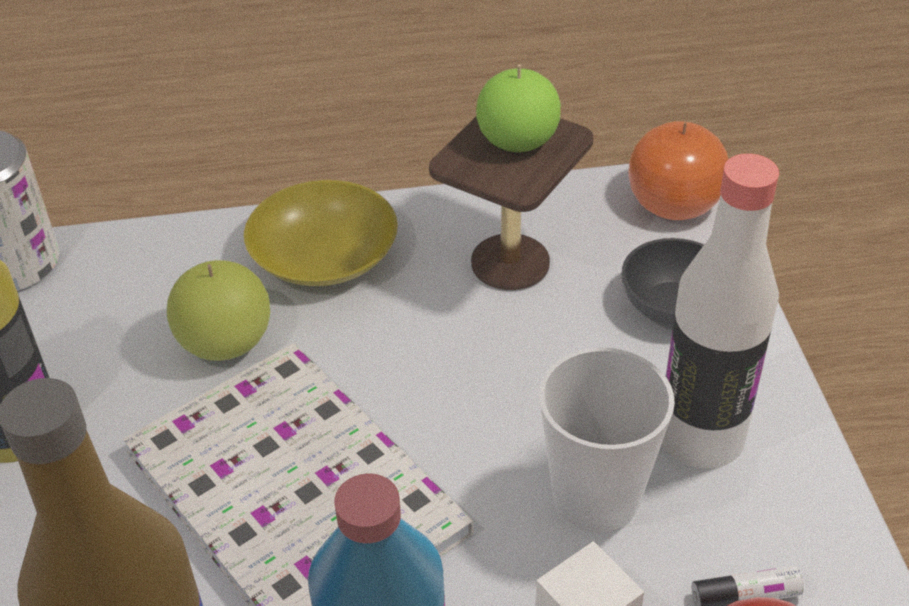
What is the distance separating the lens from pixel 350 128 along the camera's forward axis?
7.165ft

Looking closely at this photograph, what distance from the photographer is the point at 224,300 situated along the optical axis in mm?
862

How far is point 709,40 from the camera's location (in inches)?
93.05

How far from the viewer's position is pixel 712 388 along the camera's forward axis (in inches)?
30.35

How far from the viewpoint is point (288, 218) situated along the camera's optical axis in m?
1.004

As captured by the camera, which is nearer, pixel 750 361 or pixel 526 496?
pixel 750 361

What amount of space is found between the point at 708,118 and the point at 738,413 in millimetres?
1473

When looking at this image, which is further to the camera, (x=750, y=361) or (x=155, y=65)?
(x=155, y=65)

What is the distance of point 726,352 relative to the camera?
747 mm

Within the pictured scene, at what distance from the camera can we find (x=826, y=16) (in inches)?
95.07

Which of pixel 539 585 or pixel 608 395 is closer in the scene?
pixel 539 585

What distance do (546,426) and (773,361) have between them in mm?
239

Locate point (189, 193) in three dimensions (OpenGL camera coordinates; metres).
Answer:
(-0.445, 0.184, -2.062)

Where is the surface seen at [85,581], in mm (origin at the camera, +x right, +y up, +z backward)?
(-157, -118, -521)

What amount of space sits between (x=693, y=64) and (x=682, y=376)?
5.351 feet

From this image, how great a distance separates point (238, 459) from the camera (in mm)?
821

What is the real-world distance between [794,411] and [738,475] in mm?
74
